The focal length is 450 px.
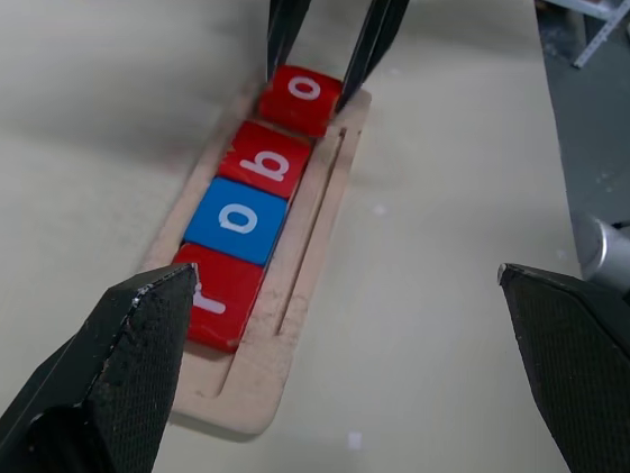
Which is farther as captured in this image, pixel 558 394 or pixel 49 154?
pixel 49 154

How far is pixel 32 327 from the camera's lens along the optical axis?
13.7cm

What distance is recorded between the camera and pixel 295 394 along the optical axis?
0.463 ft

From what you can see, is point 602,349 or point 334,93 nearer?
point 602,349

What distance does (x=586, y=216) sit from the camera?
369 mm

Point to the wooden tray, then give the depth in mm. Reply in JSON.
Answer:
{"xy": [244, 385], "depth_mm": 138}

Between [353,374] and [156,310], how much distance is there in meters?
0.088

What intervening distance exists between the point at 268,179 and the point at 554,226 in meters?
0.133

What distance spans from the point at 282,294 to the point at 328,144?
76 millimetres

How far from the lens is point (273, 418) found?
136mm

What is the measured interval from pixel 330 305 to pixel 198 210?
59mm

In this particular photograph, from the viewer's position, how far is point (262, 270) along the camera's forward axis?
0.512 ft

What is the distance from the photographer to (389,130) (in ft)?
0.698

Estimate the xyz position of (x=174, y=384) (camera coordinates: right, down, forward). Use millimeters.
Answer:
(-28, 29, 86)

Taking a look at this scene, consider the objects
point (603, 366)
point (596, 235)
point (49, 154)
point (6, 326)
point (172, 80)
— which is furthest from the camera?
point (596, 235)

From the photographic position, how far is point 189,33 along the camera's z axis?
22.0 centimetres

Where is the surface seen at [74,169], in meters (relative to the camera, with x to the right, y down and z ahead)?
(-0.093, -0.026, 0.170)

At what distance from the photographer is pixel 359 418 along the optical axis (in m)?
0.141
